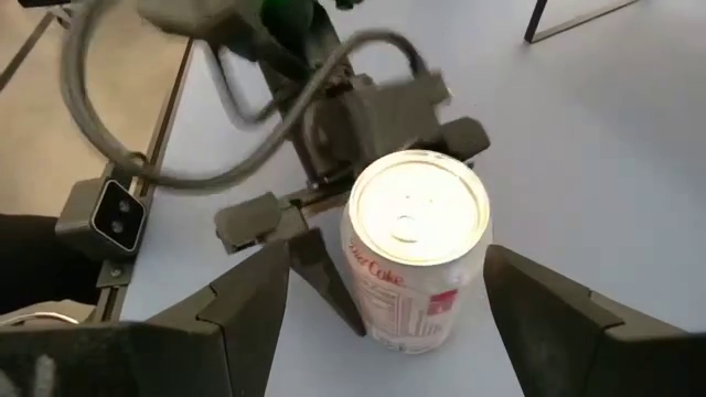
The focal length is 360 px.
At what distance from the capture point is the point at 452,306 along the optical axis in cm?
15.4

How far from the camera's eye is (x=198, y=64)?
1.370ft

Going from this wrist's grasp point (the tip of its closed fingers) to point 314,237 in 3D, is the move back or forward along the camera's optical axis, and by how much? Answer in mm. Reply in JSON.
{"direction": "forward", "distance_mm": 73}

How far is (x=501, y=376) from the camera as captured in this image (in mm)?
213

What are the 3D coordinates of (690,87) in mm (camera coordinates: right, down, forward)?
(328, -112, 348)

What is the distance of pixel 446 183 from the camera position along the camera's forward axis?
0.467 ft

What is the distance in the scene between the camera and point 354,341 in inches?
9.05

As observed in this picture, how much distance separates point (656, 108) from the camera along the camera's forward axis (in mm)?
334

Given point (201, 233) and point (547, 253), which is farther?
point (201, 233)

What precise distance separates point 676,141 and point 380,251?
33.5 cm

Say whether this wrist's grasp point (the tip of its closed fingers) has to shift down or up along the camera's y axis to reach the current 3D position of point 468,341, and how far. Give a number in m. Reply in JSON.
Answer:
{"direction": "down", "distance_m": 0.071}

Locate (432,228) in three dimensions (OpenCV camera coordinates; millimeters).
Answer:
(28, 10, 132)

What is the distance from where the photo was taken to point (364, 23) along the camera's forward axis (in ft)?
1.475

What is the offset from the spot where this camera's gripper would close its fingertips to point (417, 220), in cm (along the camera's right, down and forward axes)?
(1.2, -1.1, 2.5)

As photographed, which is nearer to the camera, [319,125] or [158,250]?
[319,125]

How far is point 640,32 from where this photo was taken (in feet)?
1.329

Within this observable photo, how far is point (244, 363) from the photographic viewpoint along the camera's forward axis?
0.071 m

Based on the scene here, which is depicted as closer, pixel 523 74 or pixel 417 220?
pixel 417 220

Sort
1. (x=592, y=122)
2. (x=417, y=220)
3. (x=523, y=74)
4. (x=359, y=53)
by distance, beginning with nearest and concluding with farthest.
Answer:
(x=417, y=220) < (x=592, y=122) < (x=523, y=74) < (x=359, y=53)

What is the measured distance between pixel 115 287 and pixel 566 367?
291 mm

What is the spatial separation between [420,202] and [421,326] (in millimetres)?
67

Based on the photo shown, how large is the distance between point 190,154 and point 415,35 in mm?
290

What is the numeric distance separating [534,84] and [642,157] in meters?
0.121

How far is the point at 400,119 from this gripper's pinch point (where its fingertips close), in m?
0.082

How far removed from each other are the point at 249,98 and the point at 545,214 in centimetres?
30.3

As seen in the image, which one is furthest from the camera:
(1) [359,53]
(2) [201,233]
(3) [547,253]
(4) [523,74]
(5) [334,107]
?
(1) [359,53]

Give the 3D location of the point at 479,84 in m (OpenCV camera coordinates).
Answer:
(0.127, -0.121, 0.370)
